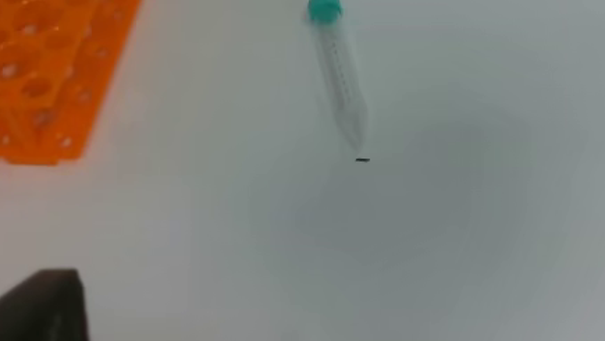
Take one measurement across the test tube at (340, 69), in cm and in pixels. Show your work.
Real size: about 2.1 cm
Opposite edges: (323, 75), (355, 66)
Size in the image = sqrt((355 - 323)^2 + (75 - 66)^2) = 33 px
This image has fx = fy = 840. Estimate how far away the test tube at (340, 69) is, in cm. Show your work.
Depth = focal length * real size / size in the image = 840 * 2.1 / 33 = 53.5 cm
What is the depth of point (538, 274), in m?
0.424
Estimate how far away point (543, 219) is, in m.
0.445
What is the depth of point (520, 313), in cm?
41.1
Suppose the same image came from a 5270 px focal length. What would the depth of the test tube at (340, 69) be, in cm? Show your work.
Depth = focal length * real size / size in the image = 5270 * 2.1 / 33 = 335.4 cm
